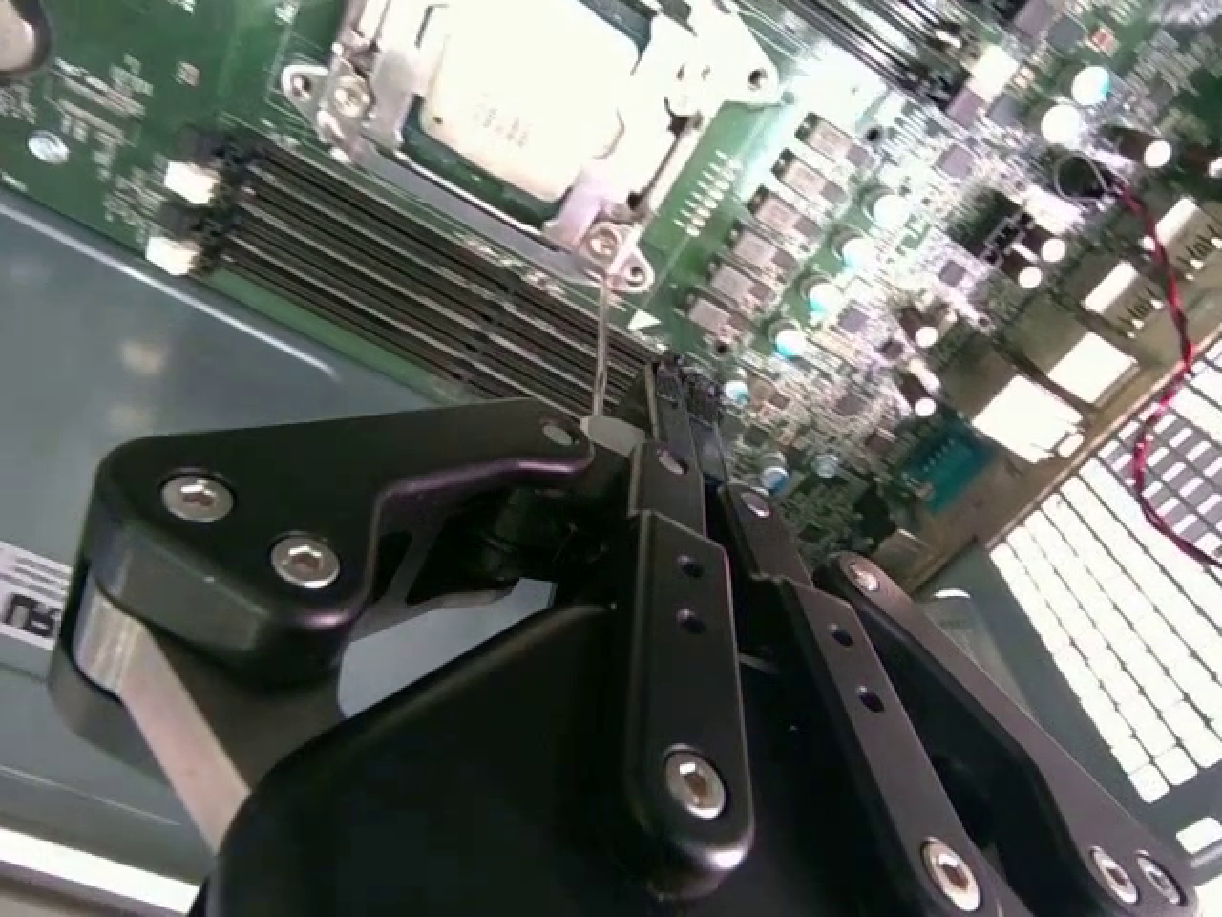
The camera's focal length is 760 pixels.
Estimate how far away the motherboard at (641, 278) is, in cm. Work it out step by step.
True span ≈ 25.9 cm
Edges: (191, 278), (1192, 278)
Apparent span = 1192 - 191 = 1001 px
Distance = focal length * true span / apparent span = 760 * 25.9 / 1001 = 19.7 cm
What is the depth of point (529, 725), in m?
0.072
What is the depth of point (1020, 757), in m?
0.092
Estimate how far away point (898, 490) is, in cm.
23.8
